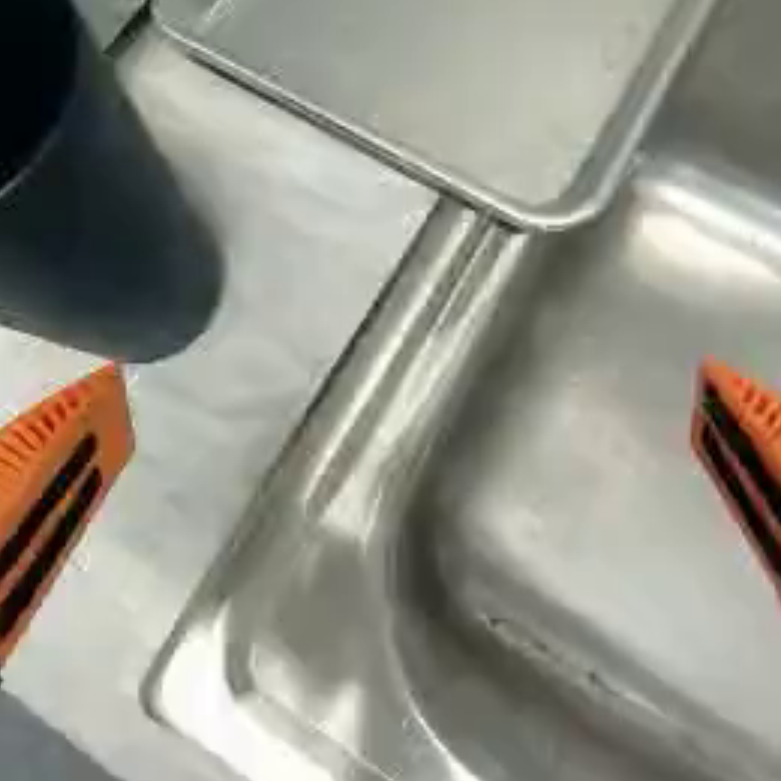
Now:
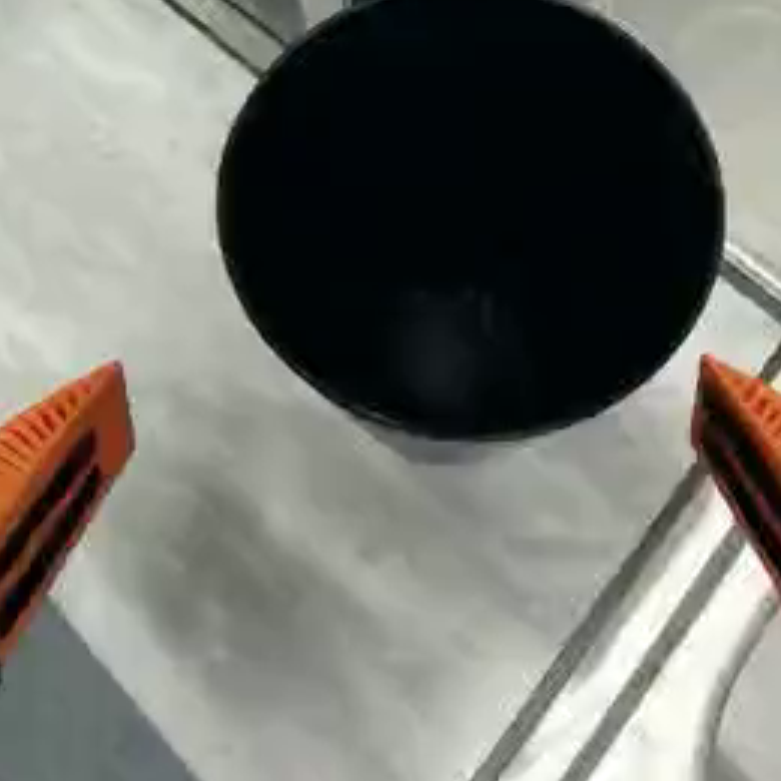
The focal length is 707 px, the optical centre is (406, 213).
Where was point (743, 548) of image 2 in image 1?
[406, 375]
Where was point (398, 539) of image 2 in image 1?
hidden
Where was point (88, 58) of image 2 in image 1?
out of view
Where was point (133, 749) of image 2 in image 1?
hidden
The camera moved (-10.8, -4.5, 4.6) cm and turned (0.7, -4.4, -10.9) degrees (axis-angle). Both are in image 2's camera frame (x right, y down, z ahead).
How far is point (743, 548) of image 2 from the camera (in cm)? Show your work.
Match in image 1: (406, 375)
Lens distortion: small
With the camera's turn undone = (406, 375) rotated by (-0.7, 4.4, 10.9) degrees = (429, 387)
Disparity in x = 429 - 743 = -314 px
Pixels from centre = 429 - 406 = 23 px
Depth = (focal length * move right - pixels from centre * move ahead) / disparity = (707 * (-10.8) - 23 * 4.6) / (-314) = (-7635.6 - 105.8) / (-314) = -7741.4 / (-314) = 24.7 cm
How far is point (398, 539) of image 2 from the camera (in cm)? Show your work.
Match in image 1: hidden, so can't triangulate
Depth by eye ~ 24.9 cm
